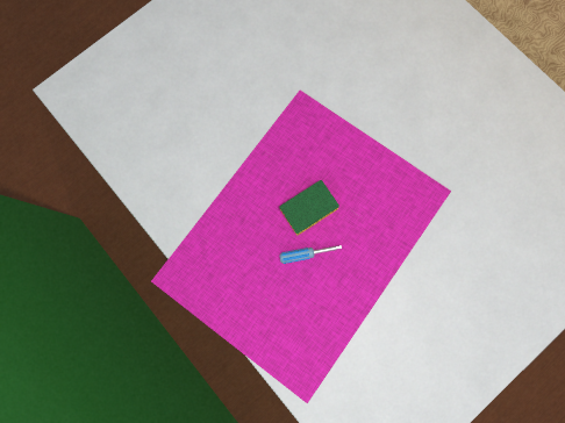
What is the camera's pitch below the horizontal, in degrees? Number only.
80
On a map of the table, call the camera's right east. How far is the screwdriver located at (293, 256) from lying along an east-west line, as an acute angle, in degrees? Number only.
10
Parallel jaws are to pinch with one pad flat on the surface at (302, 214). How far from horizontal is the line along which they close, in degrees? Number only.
90
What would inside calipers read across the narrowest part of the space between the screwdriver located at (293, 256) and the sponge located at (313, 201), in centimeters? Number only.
3
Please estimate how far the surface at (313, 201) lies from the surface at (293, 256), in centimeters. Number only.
11
